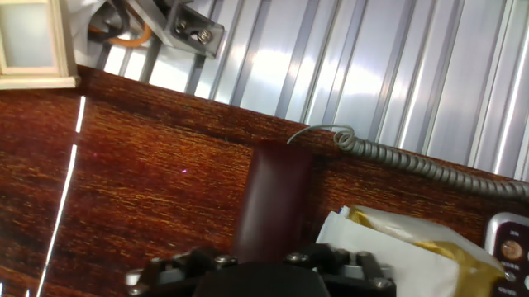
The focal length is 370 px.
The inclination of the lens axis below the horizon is 84 deg.
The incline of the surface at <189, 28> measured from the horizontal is 58 deg.
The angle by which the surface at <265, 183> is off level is 6 deg.
